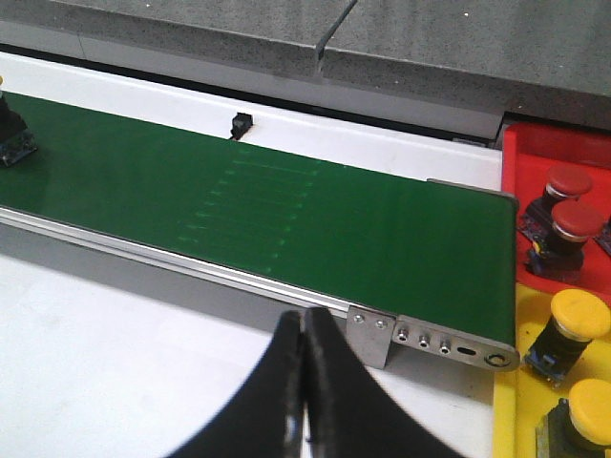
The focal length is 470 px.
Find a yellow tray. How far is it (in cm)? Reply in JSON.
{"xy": [525, 396], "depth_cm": 35.1}
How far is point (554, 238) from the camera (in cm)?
39.1
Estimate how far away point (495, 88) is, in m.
0.513
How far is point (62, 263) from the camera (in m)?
0.439
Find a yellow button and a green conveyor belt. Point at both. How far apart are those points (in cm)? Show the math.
Yellow button: pixel (578, 310), depth ≈ 31.6 cm
Green conveyor belt: pixel (421, 250), depth ≈ 36.2 cm
Difference across the image ≈ 9.9 cm
Depth difference = 36.2 - 31.6 = 4.6 cm
Total distance = √(difference across the image² + depth difference²) = √(9.9² + 4.6²) = 10.9 cm
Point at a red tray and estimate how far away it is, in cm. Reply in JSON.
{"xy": [533, 147], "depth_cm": 55.2}
